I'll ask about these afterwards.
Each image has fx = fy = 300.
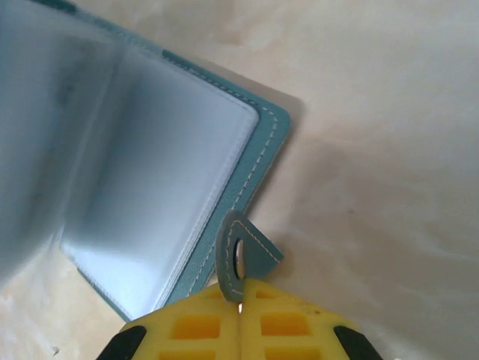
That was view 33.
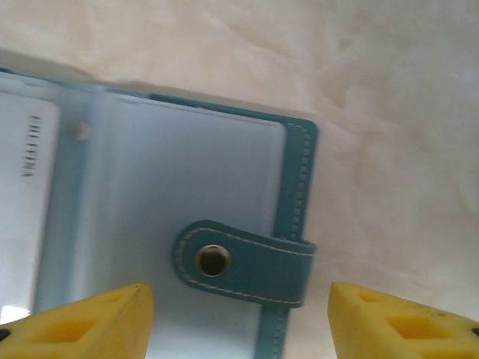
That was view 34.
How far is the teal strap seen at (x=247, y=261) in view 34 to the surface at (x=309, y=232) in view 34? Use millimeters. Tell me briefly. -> Straight line: 26 mm.
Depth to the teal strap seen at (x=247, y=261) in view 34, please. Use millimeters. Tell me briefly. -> Depth: 104 mm.
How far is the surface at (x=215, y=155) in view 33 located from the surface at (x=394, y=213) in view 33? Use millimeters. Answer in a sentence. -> My estimate is 60 mm.
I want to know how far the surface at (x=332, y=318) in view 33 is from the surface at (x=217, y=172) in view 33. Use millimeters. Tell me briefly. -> Around 60 mm, point to point.
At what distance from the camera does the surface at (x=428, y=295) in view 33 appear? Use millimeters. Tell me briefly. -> 83 mm or so.
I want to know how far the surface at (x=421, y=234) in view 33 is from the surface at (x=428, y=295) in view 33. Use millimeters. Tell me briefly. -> Straight line: 18 mm.
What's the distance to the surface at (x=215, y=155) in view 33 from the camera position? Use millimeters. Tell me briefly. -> Maybe 105 mm.
